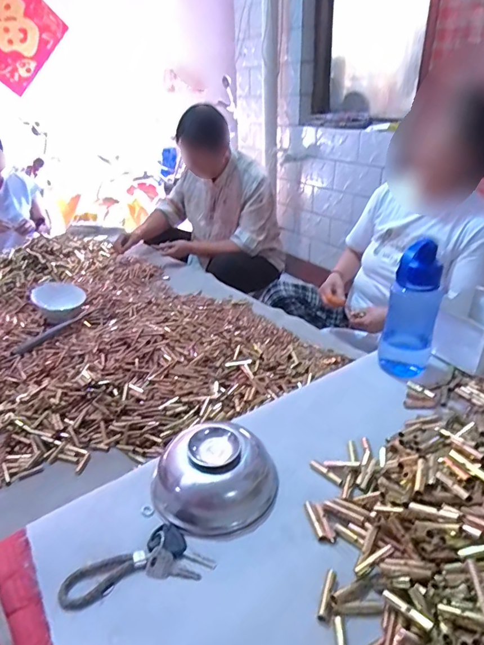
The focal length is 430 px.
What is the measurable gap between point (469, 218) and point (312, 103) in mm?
1376

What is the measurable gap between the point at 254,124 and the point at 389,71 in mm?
746

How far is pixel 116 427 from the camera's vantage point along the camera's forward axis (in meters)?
0.86

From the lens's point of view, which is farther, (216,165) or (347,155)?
(347,155)

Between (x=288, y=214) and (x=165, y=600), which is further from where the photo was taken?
(x=288, y=214)

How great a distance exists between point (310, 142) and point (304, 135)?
1.89 inches

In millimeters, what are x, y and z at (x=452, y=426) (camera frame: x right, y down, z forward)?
(267, 132, 551)

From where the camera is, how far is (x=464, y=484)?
415mm

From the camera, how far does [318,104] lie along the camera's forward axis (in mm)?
2211

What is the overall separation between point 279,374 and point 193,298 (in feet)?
1.53

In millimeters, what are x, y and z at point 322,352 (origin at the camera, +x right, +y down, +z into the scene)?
(208, 78, 1119)

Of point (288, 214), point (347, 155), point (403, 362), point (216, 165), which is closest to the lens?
point (403, 362)

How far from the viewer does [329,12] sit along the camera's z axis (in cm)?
204.1

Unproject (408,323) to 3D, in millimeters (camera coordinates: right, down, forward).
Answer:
(255, 2, 666)

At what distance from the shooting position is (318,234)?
2209 millimetres

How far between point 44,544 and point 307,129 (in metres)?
2.19

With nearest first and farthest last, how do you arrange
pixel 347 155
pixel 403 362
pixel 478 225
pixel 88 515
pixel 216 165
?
pixel 88 515 → pixel 403 362 → pixel 478 225 → pixel 216 165 → pixel 347 155

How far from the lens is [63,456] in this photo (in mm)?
816

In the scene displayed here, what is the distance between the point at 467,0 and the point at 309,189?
95.4 centimetres

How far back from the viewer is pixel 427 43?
5.247ft

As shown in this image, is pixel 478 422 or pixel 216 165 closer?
pixel 478 422

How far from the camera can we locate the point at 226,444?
481 millimetres

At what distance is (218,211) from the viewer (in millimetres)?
1792
